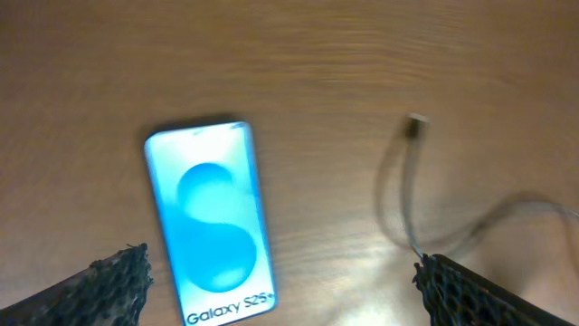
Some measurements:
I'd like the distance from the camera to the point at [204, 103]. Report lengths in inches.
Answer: Relative to the camera, the point at [204, 103] sits at a depth of 8.9 inches.
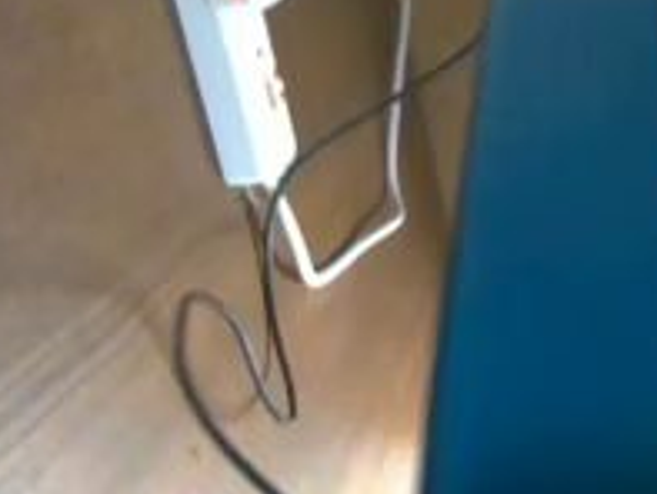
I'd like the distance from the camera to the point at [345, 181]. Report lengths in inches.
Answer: Relative to the camera, the point at [345, 181] sits at a depth of 32.4 inches.
